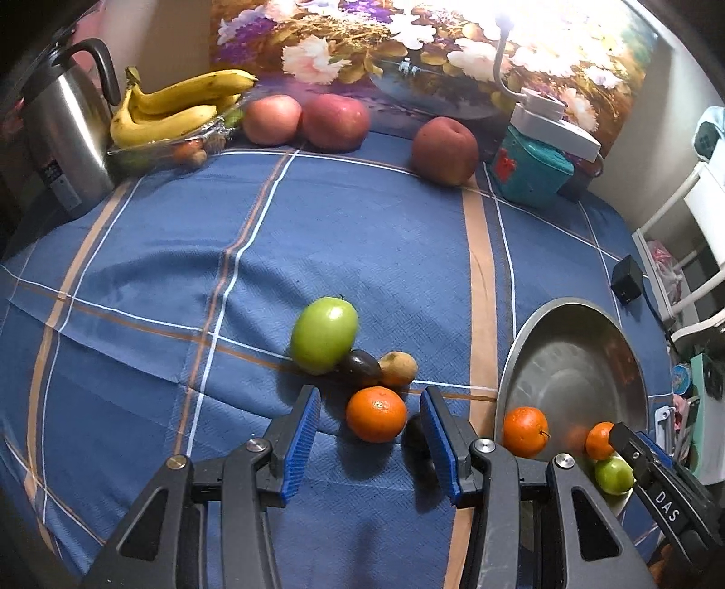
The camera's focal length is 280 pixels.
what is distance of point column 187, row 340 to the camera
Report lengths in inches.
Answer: Approximately 7 in
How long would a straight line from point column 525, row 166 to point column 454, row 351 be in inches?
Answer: Approximately 9 in
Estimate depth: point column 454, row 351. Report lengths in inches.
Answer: Approximately 8 in
